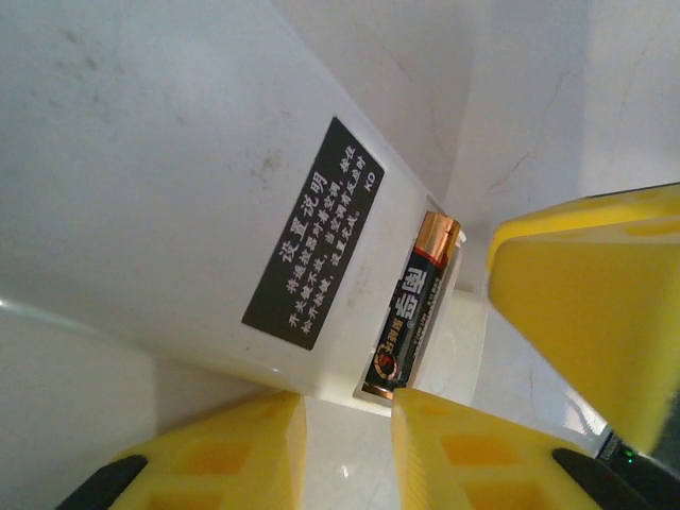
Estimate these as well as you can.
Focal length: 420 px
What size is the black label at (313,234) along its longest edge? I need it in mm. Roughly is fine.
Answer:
37
